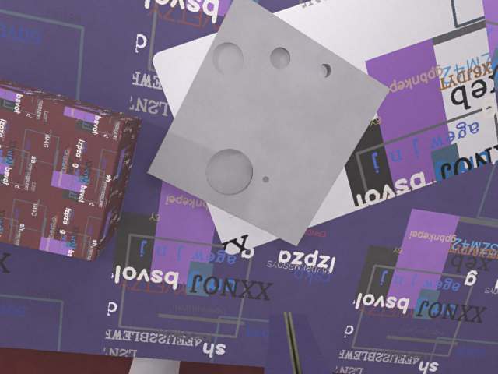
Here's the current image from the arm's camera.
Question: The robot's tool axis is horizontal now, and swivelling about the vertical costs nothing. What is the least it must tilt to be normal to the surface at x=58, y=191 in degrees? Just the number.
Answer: 90

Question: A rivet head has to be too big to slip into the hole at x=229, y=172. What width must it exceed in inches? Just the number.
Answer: 2

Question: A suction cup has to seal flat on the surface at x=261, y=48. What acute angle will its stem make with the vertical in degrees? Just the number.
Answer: 0

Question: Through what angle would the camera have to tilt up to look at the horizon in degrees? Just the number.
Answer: 76

